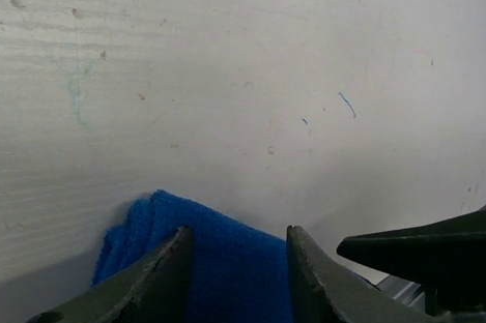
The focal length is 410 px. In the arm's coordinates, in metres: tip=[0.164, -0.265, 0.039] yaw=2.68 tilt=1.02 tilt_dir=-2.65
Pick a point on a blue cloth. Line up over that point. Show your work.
Blue cloth: at (234, 294)
Going straight down, the gripper lands at: (214, 228)
Error right in the picture ≈ 0.004 m
Error up in the picture ≈ -0.026 m
Picture right, in the arm's axes = (cos(yaw), sin(yaw)) = (cos(2.68), sin(2.68)) = (-0.895, 0.445)
Picture up, in the arm's axes = (-sin(yaw), cos(yaw)) = (-0.445, -0.895)
Move = error right × picture right + error up × picture up = 0.004 × (-0.895, 0.445) + (-0.026) × (-0.445, -0.895) = (0.008, 0.025) m
Goal = tip + move = (0.164, -0.265) + (0.008, 0.025) = (0.172, -0.240) m
Distance to move = √(0.008² + 0.025²) = 0.026 m
Lined up before the move (within 0.02 m)? 0.026 ≥ 0.02, so no
